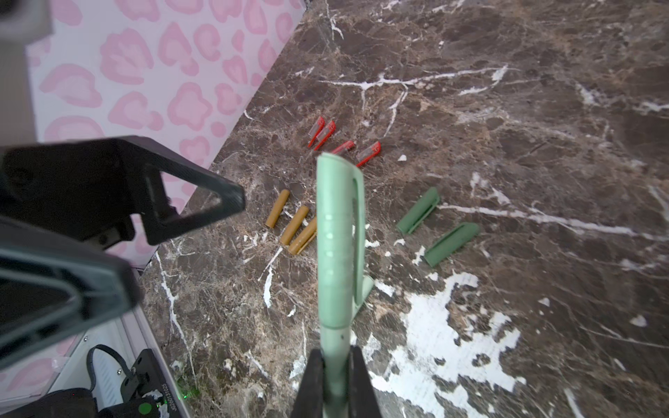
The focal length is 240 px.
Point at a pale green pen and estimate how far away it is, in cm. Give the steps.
Location: (345, 288)
Edges: (343, 159), (347, 399)
Size in the image = sqrt((347 - 343)**2 + (399 - 159)**2) = 240 px
Real size ~ 7.9 cm
Distance from the camera = focal length * real size / size in the image = 240 * 7.9 / 240 = 7.9 cm
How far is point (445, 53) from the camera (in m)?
0.323
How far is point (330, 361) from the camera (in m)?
0.087
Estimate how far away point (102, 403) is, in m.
0.389
